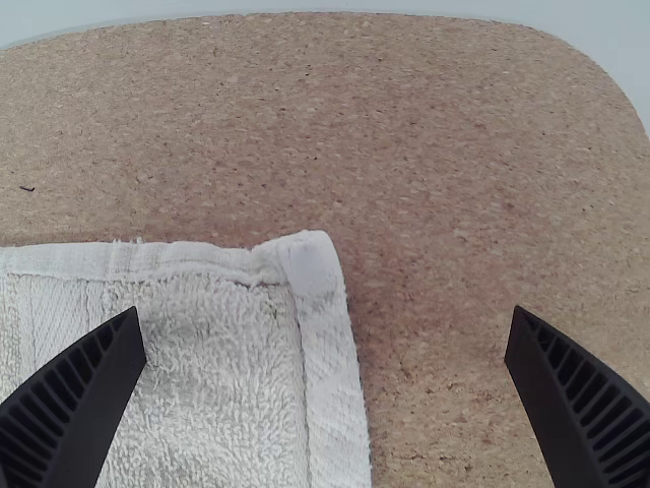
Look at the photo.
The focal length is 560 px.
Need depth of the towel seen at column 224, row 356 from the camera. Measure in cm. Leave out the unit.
12.6
